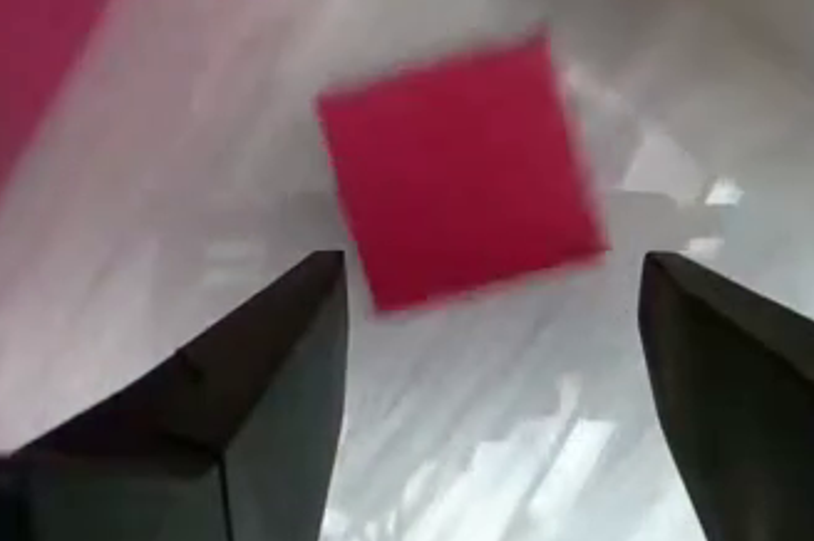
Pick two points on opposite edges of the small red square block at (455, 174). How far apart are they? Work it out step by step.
Actual span: about 3.3 cm
Edges: (342, 206), (572, 143)
Span in the image = sqrt((572 - 342)^2 + (206 - 143)^2) = 238 px
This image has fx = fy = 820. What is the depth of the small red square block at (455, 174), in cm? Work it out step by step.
Depth = focal length * actual span / span in the image = 820 * 3.3 / 238 = 11.4 cm
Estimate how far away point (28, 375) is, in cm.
13.6
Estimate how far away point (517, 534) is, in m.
0.134
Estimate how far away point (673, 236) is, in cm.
13.2
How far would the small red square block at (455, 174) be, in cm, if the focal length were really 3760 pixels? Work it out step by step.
Depth = focal length * actual span / span in the image = 3760 * 3.3 / 238 = 52.1 cm
